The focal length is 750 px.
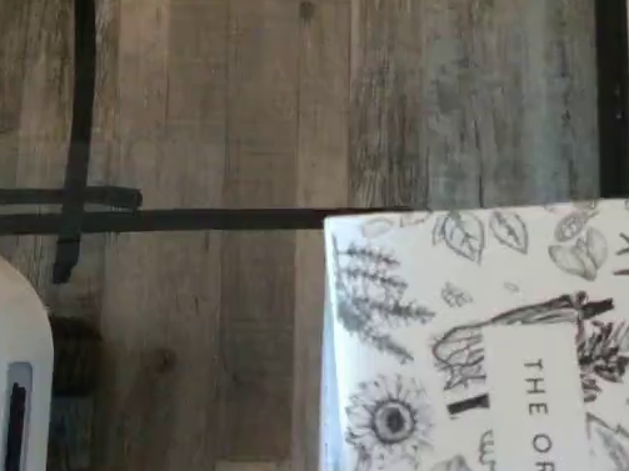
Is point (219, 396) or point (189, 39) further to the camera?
point (189, 39)

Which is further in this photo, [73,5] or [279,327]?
[73,5]

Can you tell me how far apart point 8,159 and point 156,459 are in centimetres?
29.4

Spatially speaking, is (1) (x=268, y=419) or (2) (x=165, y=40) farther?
(2) (x=165, y=40)

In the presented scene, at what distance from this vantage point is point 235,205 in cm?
67.2

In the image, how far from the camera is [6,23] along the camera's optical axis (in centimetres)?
70.2

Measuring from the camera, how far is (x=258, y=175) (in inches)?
26.64

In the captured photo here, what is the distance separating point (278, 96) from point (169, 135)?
105 millimetres

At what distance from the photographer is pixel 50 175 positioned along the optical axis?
67.6 centimetres

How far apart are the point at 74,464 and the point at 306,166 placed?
1.051 ft

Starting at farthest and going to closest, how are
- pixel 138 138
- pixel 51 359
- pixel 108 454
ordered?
1. pixel 138 138
2. pixel 108 454
3. pixel 51 359

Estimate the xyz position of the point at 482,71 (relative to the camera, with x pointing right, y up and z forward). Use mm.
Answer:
(154, 151, 695)

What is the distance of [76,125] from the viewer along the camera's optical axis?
684 mm

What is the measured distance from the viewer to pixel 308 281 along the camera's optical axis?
660 millimetres

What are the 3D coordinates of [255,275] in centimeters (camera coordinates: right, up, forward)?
(-5.2, -3.5, 66.1)

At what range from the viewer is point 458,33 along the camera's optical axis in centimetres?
70.1

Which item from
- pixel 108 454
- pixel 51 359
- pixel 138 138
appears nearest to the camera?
pixel 51 359

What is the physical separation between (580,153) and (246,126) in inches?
11.94

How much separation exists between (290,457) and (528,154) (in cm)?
34.0

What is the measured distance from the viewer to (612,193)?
65.9cm

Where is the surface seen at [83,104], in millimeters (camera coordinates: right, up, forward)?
(-209, 118, 688)

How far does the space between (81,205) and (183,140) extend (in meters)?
0.11

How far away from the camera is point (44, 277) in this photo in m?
0.66
